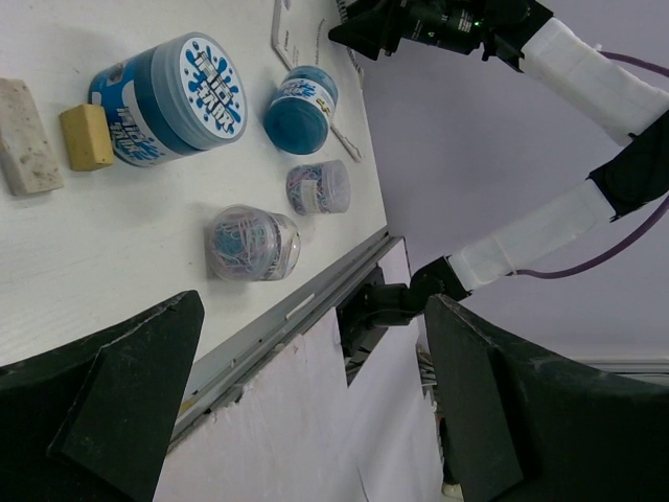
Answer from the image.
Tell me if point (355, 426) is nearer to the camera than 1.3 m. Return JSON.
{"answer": true}
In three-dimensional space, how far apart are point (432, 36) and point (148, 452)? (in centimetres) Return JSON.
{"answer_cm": 59.8}
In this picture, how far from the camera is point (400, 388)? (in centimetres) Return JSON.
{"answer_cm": 76.1}
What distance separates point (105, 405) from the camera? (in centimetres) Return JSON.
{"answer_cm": 8.7}
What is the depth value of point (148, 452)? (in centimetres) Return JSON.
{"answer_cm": 10.8}
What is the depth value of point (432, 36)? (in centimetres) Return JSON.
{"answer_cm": 55.4}
